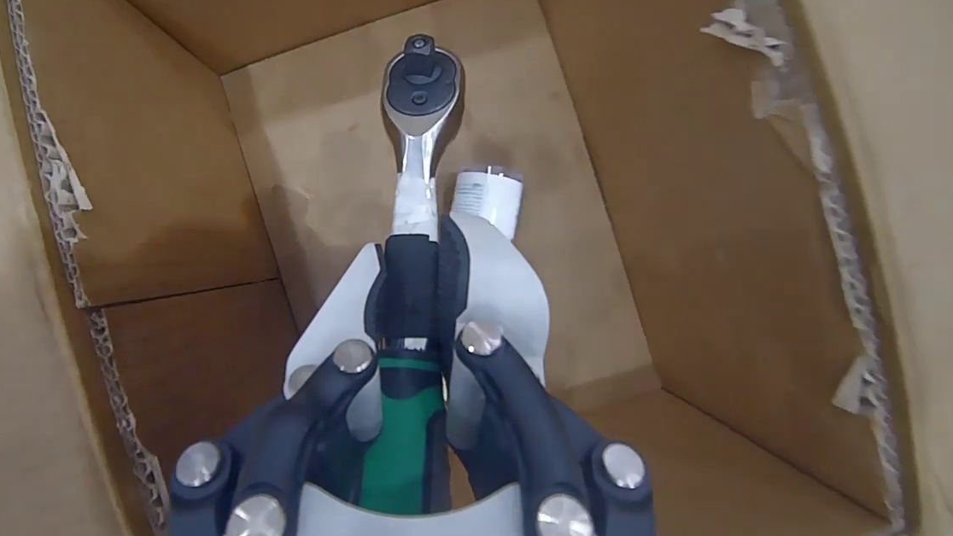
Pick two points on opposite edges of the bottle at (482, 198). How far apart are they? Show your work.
Actual span ≈ 3.8 cm
Opposite edges: (454, 193), (520, 206)
Span in pixels = √((520 - 454)² + (206 - 193)²) = 67 px
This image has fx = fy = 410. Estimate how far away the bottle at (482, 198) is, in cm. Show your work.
Distance = focal length × actual span / span in pixels = 410 × 3.8 / 67 = 23.3 cm
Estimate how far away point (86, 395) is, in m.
0.115
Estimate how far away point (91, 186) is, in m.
0.134
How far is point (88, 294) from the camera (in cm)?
12.3
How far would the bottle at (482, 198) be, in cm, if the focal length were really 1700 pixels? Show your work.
Distance = focal length × actual span / span in pixels = 1700 × 3.8 / 67 = 96.4 cm
